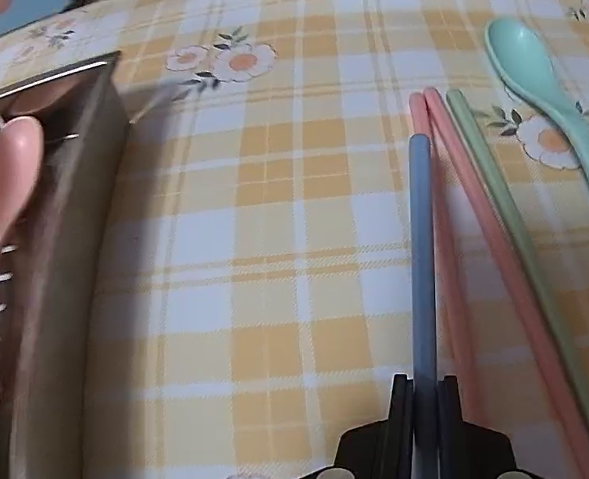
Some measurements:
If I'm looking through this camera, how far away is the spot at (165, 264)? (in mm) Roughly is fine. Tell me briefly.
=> The camera sees the spot at (165, 264) at a depth of 193 millimeters.
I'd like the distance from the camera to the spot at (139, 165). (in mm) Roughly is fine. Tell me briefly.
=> Relative to the camera, the spot at (139, 165) sits at a depth of 228 millimeters.
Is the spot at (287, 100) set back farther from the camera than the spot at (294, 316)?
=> yep
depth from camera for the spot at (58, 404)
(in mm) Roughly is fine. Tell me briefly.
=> Looking through the camera, the spot at (58, 404) is about 144 millimeters away.
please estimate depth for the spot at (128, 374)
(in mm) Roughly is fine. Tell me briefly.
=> The camera is separated from the spot at (128, 374) by 168 millimeters.
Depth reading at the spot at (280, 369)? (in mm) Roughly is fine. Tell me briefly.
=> Measured from the camera, the spot at (280, 369) is 162 millimeters away.
